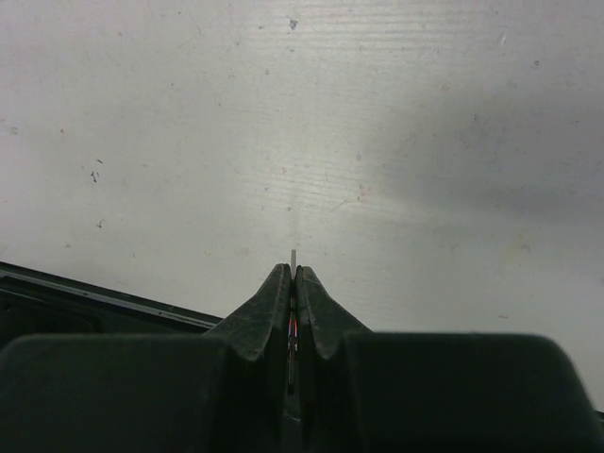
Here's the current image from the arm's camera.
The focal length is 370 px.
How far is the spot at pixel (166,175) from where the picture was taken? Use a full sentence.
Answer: From the lens, the spot at pixel (166,175) is about 278 mm away.
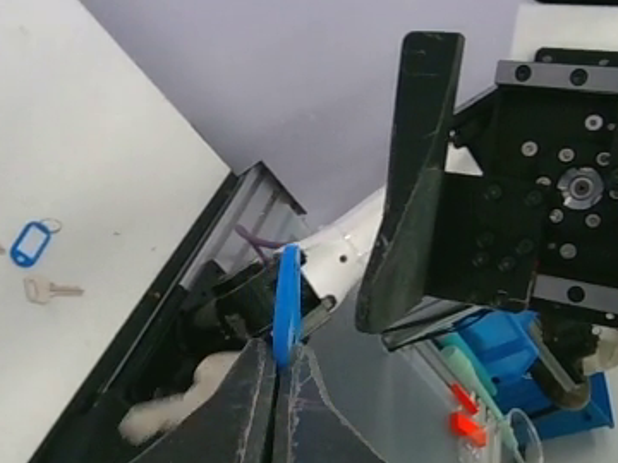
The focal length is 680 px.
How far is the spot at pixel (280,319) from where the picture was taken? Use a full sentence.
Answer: From the lens, the spot at pixel (280,319) is about 127 mm away.
